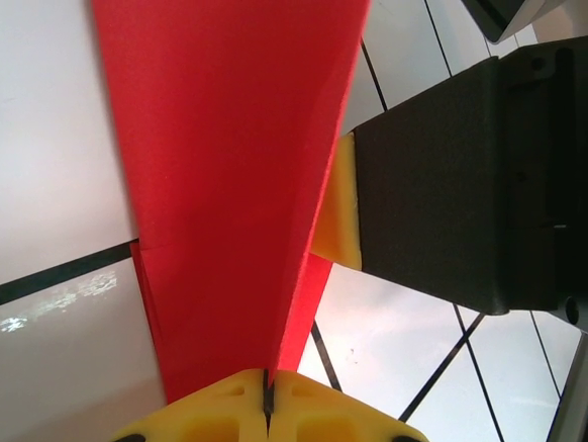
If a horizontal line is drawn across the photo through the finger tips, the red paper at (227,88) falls above it.
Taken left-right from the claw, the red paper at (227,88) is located 1.2 cm left.
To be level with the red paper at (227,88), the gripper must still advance 5.3 cm.
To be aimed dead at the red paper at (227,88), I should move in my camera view up.
